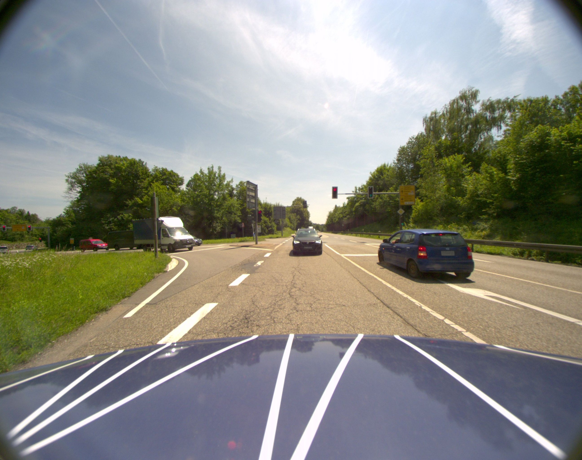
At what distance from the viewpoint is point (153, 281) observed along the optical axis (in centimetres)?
707

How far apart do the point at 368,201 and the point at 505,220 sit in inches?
1248

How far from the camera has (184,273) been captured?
8.26m

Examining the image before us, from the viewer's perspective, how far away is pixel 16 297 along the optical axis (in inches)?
224

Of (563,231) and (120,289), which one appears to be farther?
(563,231)

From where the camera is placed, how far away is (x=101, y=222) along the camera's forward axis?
159 ft

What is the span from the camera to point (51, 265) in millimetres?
7868

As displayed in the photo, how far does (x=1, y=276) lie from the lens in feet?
19.6

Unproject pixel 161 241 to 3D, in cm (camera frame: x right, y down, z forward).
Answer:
(-1162, 77, 1812)

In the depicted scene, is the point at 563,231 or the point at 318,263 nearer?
the point at 318,263

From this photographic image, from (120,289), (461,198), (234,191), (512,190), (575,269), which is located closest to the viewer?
(120,289)

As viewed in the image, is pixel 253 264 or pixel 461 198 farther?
pixel 461 198

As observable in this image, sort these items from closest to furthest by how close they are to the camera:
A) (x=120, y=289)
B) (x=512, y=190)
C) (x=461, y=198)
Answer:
(x=120, y=289) < (x=512, y=190) < (x=461, y=198)

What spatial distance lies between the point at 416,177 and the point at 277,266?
33.7m

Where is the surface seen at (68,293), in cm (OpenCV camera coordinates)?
(-669, 183, 610)

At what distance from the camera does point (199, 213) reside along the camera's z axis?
42.1 meters

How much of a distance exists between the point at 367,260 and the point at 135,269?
36.0ft

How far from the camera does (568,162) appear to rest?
12044 millimetres

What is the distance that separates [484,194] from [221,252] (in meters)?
22.5

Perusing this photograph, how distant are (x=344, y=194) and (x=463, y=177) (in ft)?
39.7

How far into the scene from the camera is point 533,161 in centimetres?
1215

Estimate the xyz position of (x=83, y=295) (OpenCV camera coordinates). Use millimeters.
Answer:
(-5532, 1661, 5413)

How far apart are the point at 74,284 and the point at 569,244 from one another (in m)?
21.0
